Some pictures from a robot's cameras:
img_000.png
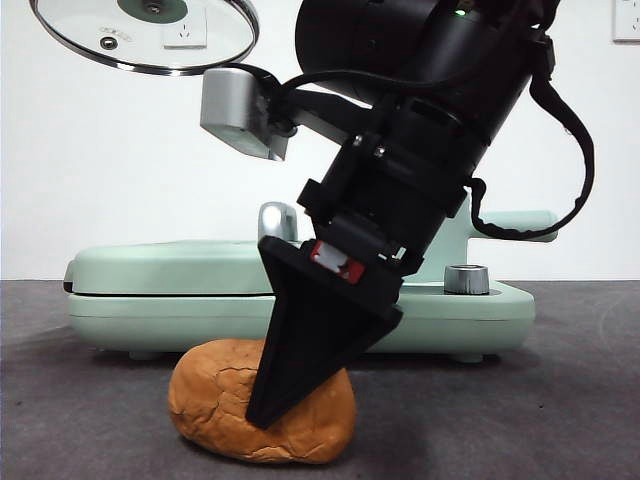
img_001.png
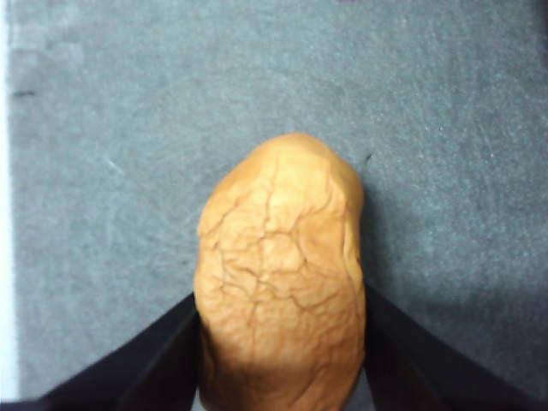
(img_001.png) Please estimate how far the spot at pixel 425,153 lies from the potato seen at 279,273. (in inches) 3.5
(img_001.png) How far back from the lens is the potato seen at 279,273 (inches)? 3.6
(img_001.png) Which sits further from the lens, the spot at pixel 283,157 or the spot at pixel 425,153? spot at pixel 425,153
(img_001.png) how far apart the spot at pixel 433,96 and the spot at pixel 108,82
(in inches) 5.2
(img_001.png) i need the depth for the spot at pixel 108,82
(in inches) 6.4
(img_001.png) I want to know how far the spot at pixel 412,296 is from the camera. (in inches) 5.6
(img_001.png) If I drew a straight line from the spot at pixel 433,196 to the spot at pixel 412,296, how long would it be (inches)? 1.5
